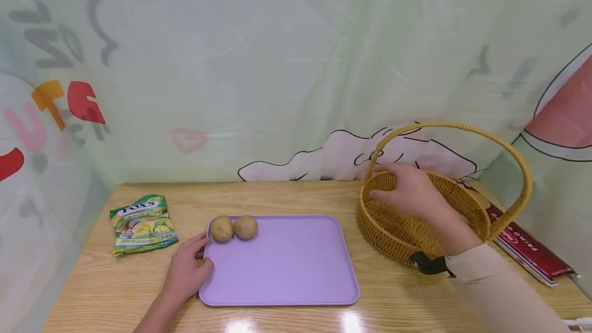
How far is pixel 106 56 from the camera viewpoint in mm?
397

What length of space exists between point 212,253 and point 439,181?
1.845ft

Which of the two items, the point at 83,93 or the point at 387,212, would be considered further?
the point at 387,212

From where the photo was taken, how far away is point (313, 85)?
1.662ft

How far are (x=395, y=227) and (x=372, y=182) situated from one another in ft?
0.412

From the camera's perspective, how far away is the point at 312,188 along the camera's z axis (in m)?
0.735

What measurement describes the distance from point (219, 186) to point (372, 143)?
405 mm

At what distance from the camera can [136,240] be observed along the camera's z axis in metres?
0.526

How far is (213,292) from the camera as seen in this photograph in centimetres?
48.7

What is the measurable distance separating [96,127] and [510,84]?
0.838 meters

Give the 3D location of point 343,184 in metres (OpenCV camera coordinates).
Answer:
(0.125, 0.056, 0.760)

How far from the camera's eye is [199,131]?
54.8 centimetres

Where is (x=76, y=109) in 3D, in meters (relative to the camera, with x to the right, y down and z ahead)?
(-0.444, -0.130, 0.489)

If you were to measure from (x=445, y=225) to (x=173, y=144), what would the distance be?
1.708 ft

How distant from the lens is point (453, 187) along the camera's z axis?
69.3 cm

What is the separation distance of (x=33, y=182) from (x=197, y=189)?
36.3cm

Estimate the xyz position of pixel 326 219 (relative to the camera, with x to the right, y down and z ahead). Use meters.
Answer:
(0.068, 0.138, 0.644)

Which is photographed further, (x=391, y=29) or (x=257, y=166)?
(x=257, y=166)

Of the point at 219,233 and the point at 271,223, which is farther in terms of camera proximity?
the point at 271,223

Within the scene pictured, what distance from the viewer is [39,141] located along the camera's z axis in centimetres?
39.7

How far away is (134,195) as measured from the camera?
66.9 cm
